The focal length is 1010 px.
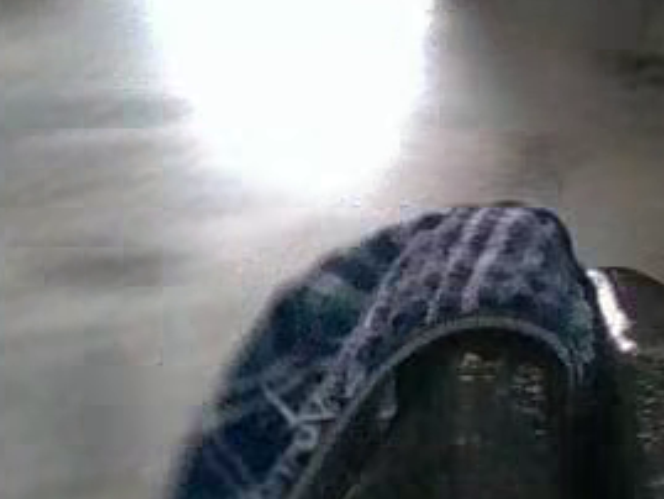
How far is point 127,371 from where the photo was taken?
39.18 inches

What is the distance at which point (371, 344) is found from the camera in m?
0.079

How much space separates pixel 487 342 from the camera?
69 mm

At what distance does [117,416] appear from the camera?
0.957m

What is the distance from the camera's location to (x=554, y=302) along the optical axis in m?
0.073

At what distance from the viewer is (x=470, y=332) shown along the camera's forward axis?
7.0cm

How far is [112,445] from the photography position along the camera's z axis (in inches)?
36.83
